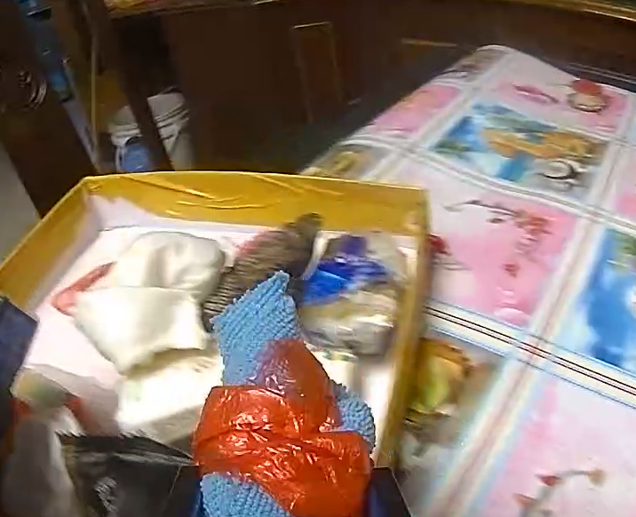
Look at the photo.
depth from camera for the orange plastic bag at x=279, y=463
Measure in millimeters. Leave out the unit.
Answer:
101
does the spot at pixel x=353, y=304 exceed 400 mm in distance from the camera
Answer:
No.
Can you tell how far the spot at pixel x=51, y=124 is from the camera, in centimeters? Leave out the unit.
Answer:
76.9
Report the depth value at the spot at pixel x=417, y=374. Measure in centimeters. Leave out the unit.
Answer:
25.7
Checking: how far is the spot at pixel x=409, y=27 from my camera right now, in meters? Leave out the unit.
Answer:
1.343
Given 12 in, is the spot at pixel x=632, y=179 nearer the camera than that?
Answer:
No.
